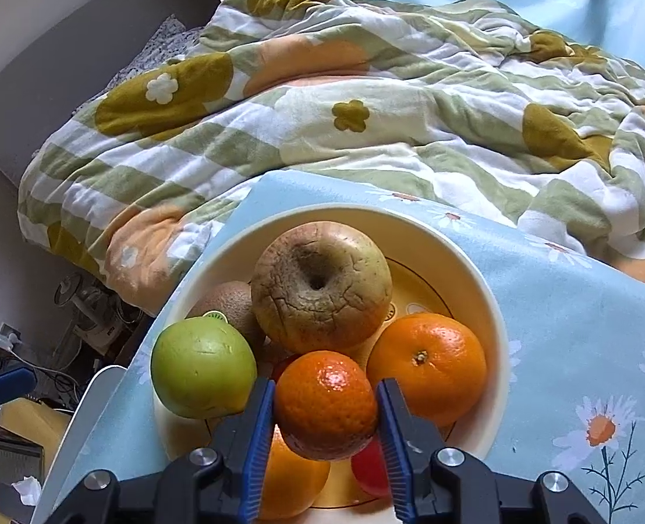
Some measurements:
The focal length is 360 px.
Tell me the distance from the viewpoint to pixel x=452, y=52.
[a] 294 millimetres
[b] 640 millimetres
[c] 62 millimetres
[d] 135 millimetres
[b]

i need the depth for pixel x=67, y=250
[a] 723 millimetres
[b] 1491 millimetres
[a]

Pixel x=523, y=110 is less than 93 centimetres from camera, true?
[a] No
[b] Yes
[b]

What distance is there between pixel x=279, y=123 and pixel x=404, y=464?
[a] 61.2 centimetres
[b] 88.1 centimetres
[a]

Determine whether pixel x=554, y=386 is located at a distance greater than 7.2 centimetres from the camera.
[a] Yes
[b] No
[a]

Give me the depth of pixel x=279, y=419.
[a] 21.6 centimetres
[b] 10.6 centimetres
[b]

